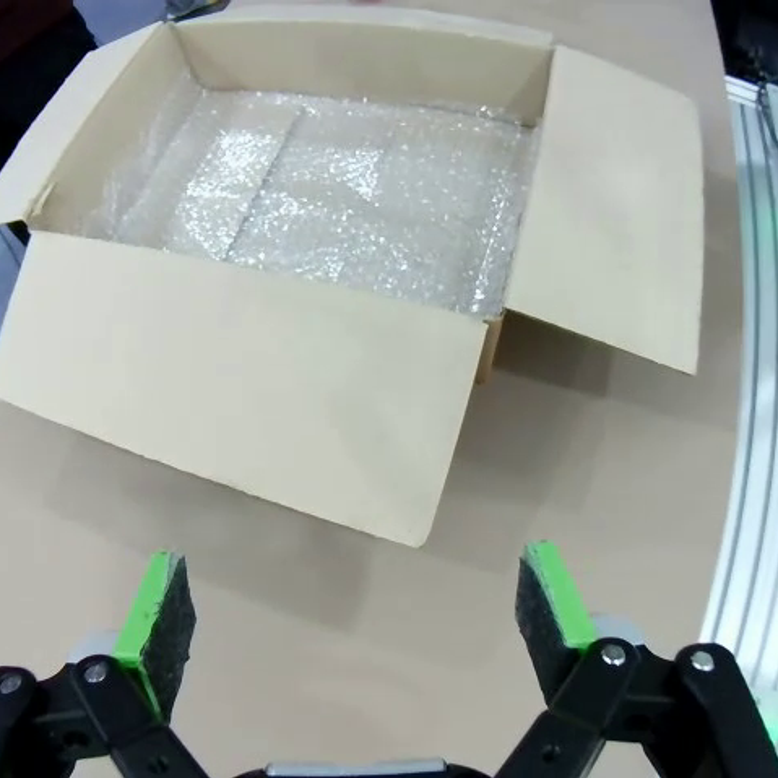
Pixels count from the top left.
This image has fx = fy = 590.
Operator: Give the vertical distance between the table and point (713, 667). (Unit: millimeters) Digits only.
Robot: 287
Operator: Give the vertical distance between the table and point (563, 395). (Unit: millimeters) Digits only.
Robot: 0
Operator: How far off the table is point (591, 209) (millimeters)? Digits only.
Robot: 103
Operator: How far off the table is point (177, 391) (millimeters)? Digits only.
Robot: 84
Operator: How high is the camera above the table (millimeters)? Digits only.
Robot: 388
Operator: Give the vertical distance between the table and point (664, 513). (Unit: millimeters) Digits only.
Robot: 0
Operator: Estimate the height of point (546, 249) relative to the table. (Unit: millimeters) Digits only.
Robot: 107
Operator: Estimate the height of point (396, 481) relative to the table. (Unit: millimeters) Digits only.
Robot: 81
